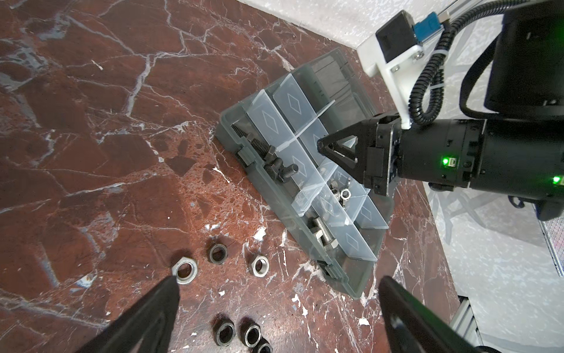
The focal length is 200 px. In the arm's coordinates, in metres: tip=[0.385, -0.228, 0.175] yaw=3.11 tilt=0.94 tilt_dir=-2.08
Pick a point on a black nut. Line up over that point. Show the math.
Black nut: at (218, 250)
Where the gripper would land: (200, 267)
Error right in the picture ≈ 0.017 m
Error up in the picture ≈ 0.017 m
Picture right, in the arm's axes = (cos(yaw), sin(yaw)) = (cos(3.11), sin(3.11)) = (-1.000, 0.032)
Picture up, in the arm's axes = (-sin(yaw), cos(yaw)) = (-0.032, -1.000)
Move = error right * picture right + error up * picture up = 0.017 * (-1.000, 0.032) + 0.017 * (-0.032, -1.000) = (-0.018, -0.016) m
Target = tip + move = (0.385, -0.228) + (-0.018, -0.016) = (0.367, -0.244) m
Length of the move = sqrt((-0.018)^2 + (-0.016)^2) = 0.024 m
Already lined up (within 0.02 m)? 0.024 >= 0.02, so no
